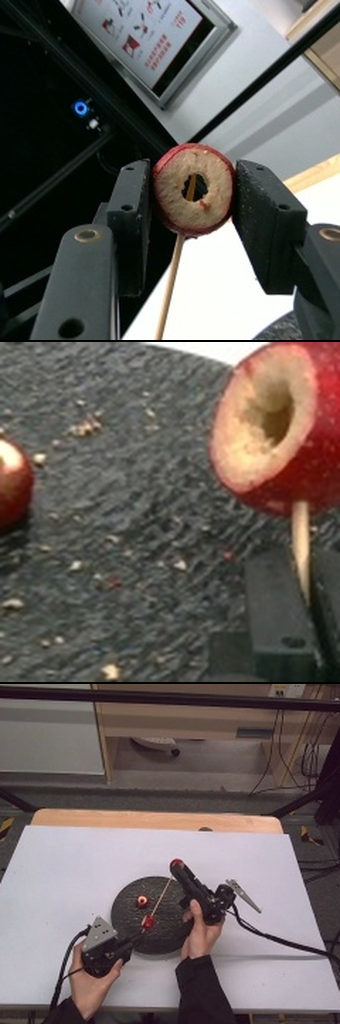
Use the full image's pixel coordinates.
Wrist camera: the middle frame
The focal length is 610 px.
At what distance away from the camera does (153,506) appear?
0.21 m

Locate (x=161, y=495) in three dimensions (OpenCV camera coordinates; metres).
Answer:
(-0.002, -0.006, 0.218)

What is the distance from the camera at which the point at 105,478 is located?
8.68 inches

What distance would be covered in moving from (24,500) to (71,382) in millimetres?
77

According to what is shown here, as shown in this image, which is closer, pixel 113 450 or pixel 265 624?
pixel 265 624

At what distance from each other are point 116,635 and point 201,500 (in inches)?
2.73

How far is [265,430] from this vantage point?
3.67 inches

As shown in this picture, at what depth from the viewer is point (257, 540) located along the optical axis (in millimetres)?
206

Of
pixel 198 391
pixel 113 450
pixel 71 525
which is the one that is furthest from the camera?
pixel 198 391

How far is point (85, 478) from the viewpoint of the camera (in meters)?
0.22

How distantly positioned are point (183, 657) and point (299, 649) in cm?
9.1

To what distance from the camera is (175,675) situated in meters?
0.16

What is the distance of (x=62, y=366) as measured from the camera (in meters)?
0.26

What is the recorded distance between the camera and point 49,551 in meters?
0.19

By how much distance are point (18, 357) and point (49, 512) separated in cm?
8.1

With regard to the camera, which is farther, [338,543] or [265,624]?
[338,543]

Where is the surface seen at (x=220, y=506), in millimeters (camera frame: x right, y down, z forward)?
(19, -2, 219)
